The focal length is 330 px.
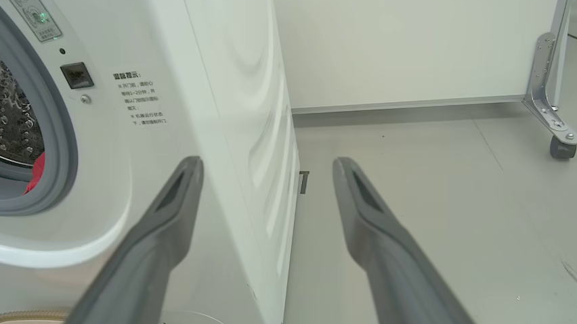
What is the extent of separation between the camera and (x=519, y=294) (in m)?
0.569

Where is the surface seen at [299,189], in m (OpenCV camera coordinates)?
(0.023, 0.065, 0.838)

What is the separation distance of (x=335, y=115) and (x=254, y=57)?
26.02 inches

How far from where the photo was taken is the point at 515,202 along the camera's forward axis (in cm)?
72.7

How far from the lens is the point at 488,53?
0.844m

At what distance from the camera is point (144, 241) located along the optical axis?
7.3cm

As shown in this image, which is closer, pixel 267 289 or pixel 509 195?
pixel 267 289

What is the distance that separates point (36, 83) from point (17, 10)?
0.060 meters

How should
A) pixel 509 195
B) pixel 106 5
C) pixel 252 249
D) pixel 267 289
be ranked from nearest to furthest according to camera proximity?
1. pixel 106 5
2. pixel 252 249
3. pixel 267 289
4. pixel 509 195

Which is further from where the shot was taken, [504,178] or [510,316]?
[504,178]

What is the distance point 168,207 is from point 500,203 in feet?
2.635

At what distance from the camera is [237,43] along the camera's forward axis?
387 mm

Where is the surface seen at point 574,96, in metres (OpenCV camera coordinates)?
(0.821, -0.190, 1.015)

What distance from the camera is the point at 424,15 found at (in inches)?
31.50

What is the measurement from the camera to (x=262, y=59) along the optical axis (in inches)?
20.49

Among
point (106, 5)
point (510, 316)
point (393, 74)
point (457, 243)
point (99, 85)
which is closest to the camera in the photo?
point (106, 5)

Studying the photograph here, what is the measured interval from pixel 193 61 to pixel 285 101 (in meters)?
0.473

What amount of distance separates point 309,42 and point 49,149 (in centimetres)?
68.7

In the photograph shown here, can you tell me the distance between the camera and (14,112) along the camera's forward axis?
41.3 centimetres

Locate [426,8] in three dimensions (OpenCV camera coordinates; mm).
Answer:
(313, -355, 791)

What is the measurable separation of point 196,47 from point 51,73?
0.414ft

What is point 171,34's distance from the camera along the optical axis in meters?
0.230

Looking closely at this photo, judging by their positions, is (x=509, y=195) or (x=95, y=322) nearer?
(x=95, y=322)
